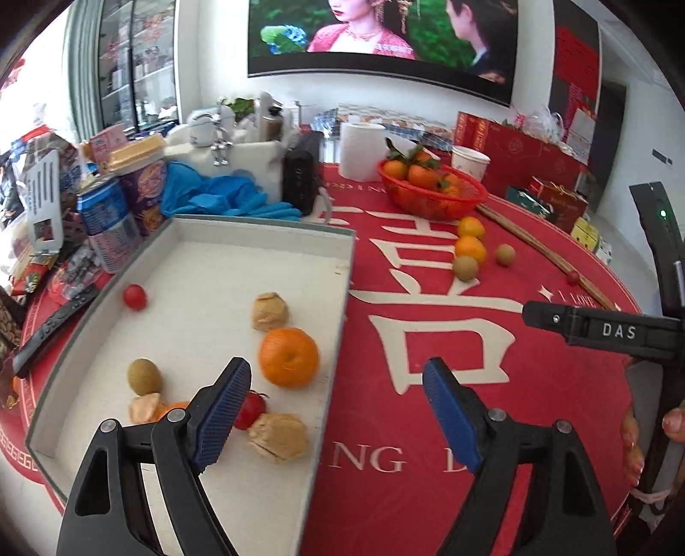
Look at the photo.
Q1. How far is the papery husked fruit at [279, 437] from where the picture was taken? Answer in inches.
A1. The camera is 4 in from the papery husked fruit at [279, 437].

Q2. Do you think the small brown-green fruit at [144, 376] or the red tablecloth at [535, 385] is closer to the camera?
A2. the small brown-green fruit

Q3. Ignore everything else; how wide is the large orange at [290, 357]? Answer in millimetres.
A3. 37 mm, roughly.

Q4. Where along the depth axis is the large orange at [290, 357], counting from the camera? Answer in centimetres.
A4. It's 14 cm away.

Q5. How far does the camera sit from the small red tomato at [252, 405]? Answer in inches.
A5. It's roughly 5 in from the lens.

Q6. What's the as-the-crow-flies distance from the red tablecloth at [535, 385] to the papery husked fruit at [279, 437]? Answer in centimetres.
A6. Around 19 cm, point to point.

